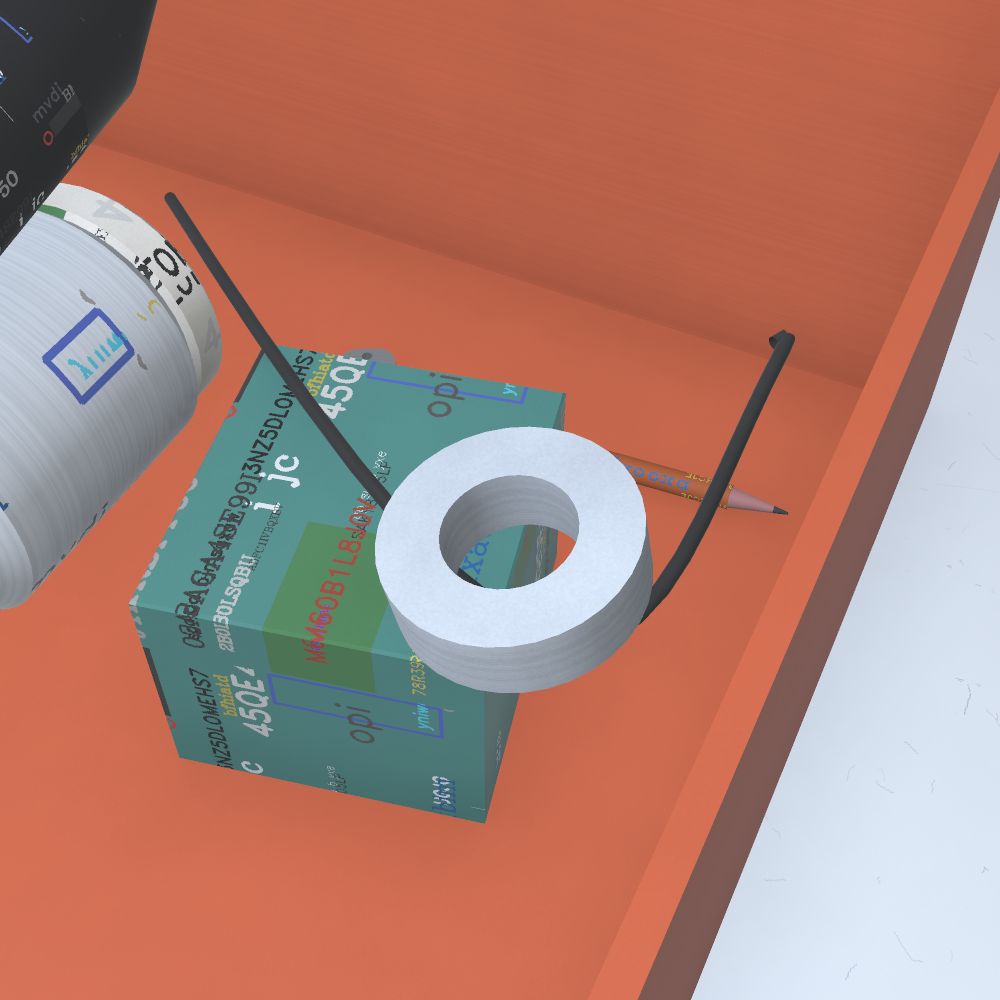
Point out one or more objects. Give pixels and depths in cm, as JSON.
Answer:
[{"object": "box", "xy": [307, 599], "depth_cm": 34.5}]

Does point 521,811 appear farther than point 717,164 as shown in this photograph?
No

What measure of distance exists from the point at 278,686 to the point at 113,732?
0.260 ft

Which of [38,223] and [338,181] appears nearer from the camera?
[38,223]

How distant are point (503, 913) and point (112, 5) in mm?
257

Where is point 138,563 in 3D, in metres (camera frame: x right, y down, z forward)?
(-0.120, 0.021, 0.451)

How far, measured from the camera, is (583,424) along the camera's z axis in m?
0.495

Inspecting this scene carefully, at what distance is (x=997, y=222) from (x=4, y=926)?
471 mm

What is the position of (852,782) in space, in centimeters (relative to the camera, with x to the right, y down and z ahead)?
(10.4, 8.4, 40.1)

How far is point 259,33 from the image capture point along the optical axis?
521mm

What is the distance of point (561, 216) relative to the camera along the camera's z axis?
51.6 cm

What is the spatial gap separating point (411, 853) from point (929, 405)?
0.857 ft

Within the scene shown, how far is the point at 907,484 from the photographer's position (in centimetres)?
48.0

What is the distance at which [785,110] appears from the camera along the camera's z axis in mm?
443

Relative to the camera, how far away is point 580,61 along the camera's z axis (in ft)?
1.525

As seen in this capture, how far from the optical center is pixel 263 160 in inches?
22.37

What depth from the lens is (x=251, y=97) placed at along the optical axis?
1.793 ft

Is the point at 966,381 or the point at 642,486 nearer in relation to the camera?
the point at 642,486
